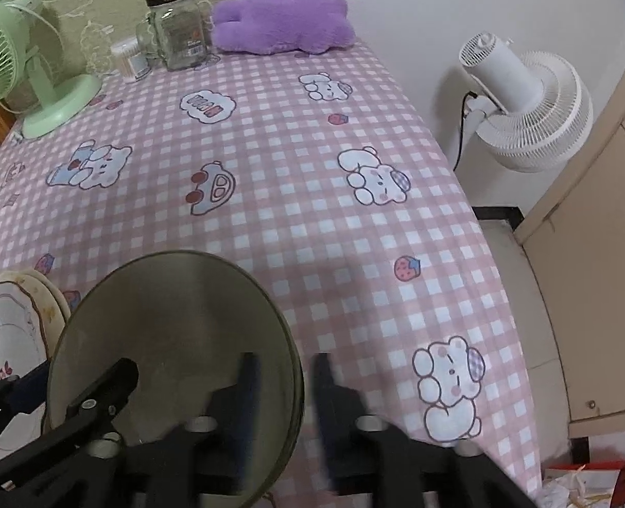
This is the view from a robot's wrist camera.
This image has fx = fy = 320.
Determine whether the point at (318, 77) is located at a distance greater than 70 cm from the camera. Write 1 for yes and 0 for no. 0
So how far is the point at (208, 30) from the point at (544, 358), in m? 1.413 m
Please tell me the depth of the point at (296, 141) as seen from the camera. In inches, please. 12.9 in
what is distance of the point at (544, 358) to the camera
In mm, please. 937 mm
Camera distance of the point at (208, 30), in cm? 41.8 cm
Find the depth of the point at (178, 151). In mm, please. 319 mm
